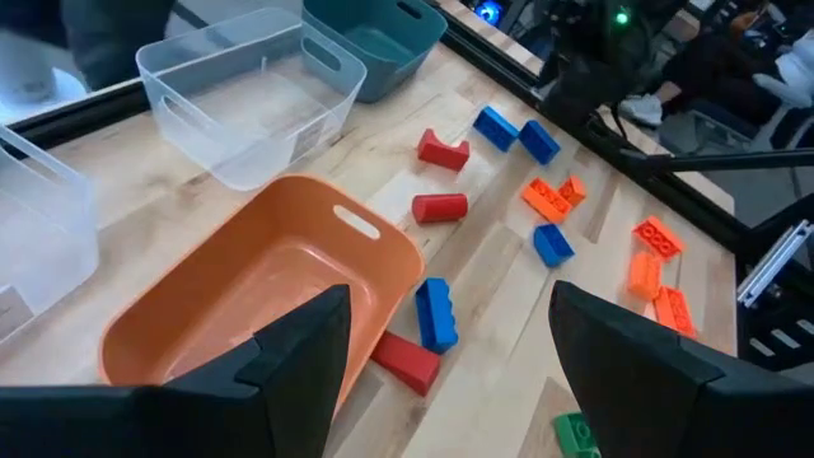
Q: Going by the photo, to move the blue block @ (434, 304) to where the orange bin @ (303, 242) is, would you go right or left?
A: Left.
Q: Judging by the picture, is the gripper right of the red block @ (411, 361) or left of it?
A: Right.
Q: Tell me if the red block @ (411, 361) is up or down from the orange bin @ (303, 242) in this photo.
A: Down.
